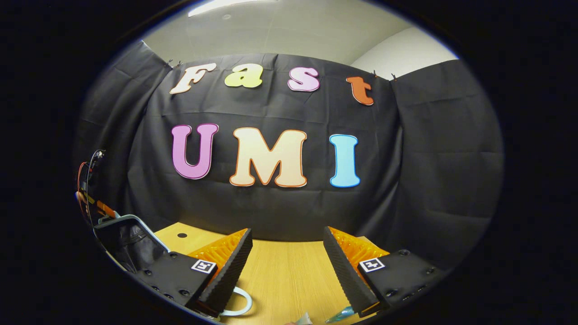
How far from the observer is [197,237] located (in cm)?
56.8

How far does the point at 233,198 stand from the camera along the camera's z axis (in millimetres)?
655

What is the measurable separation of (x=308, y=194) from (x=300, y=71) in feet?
2.88

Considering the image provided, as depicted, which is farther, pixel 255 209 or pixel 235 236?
pixel 255 209

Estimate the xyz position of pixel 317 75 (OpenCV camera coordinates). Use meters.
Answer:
(0.194, -0.687, 0.772)

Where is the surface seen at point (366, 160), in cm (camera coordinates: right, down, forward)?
(45.5, -3.9, 75.8)

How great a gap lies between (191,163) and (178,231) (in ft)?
1.50

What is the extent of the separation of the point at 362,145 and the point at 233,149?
712 millimetres

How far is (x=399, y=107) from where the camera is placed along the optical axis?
2.607 ft

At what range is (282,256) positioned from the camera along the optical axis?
1.804 ft

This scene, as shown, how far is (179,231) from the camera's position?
1.833 ft

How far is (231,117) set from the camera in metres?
0.67

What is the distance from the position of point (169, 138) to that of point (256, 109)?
0.54 meters

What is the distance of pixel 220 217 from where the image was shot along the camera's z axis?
25.55 inches

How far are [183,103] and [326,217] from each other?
3.730 feet

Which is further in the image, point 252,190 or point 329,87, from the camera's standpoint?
point 329,87

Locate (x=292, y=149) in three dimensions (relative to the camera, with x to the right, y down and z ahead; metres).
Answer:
(0.019, -0.096, 0.710)

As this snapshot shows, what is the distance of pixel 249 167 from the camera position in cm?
67.0

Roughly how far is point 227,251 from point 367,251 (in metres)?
0.12

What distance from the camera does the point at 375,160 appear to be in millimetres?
759
